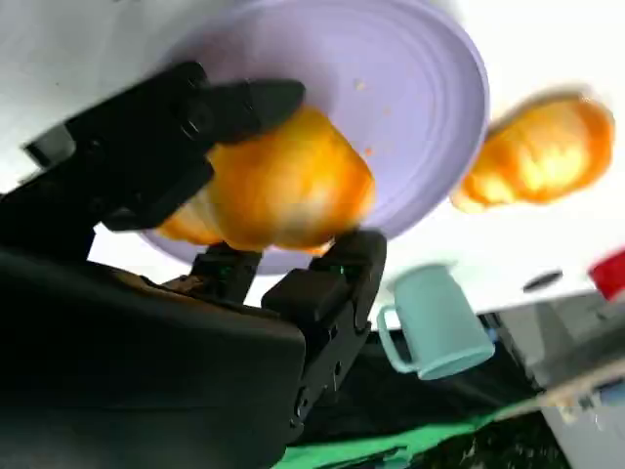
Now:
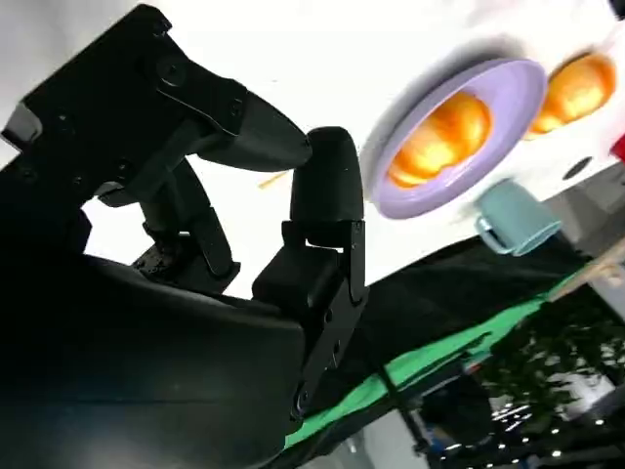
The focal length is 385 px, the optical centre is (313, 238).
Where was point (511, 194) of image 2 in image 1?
[437, 289]
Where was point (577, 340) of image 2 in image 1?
[517, 464]
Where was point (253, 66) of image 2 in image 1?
out of view
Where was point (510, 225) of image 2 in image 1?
[422, 331]
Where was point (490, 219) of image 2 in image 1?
[400, 314]
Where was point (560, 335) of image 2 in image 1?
[502, 454]
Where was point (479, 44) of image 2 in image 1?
out of view
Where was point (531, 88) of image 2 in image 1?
[467, 109]
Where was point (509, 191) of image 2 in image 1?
[437, 282]
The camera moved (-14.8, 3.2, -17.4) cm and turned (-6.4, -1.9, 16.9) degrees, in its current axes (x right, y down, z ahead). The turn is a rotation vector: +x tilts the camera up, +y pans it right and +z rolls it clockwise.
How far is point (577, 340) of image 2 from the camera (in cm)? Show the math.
Match in image 1: (517, 464)
Lens distortion: small
Corrected for the turn = (517, 464) rotated by (6.4, 1.9, -16.9) degrees = (573, 347)
Disparity in y = 347 - 340 = 7 px, too small to triangulate
Depth by eye ≈ 373.6 cm
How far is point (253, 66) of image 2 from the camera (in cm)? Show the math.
Match in image 1: out of view, so can't triangulate
Depth by eye ≈ 22.4 cm
